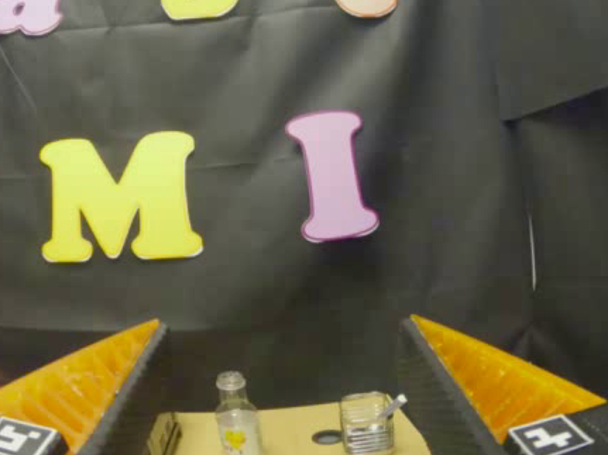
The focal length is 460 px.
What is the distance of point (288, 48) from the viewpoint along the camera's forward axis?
95.5cm

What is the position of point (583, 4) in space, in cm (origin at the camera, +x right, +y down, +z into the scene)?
(56.6, -46.0, 66.0)

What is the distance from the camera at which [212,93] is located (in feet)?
3.15

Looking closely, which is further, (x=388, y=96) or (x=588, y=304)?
(x=388, y=96)

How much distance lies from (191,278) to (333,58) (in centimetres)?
65.0

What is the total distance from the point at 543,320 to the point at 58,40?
4.514ft

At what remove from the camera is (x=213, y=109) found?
959mm

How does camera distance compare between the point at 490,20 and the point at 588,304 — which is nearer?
the point at 588,304

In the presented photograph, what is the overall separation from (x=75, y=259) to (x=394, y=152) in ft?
2.50

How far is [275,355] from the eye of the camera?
96.2cm

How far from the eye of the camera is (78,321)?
0.90m

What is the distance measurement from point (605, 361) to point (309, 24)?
1.08m

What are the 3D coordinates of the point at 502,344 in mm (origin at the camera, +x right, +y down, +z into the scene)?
(479, 340, 996)

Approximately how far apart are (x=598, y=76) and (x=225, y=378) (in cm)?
87.8

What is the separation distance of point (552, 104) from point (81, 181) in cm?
104.7

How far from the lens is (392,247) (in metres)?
0.99

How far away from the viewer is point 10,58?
860mm

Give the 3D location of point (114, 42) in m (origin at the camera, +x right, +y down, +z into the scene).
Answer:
(-0.449, -0.481, 0.916)

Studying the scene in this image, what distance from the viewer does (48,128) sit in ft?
2.94

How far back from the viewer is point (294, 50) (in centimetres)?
95.6
